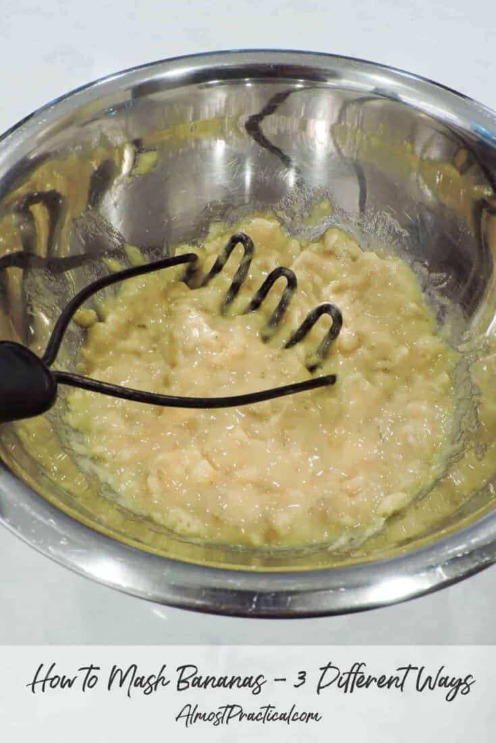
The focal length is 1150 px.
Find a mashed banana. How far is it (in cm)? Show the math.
Location: (277, 437)
Edges: (66, 417), (450, 381)
Size in the image = √((450 − 66)² + (417 − 381)²) = 386 px
True size ≈ 15.5 cm
Distance from the camera = focal length × true size / size in the image = 1150 × 15.5 / 386 = 46.2 cm
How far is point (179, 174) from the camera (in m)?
0.518
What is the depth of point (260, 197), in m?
0.531
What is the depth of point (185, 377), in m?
0.469
